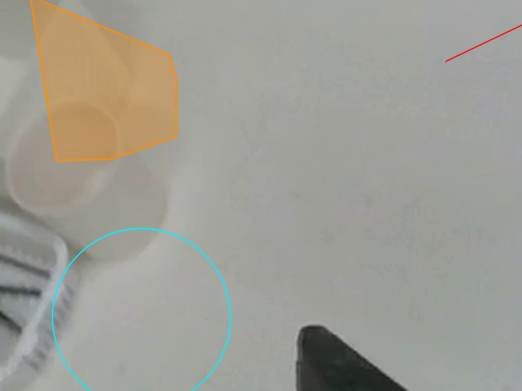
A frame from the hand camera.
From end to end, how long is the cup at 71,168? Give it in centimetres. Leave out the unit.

10.6

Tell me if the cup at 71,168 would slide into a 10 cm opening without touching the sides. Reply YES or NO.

YES

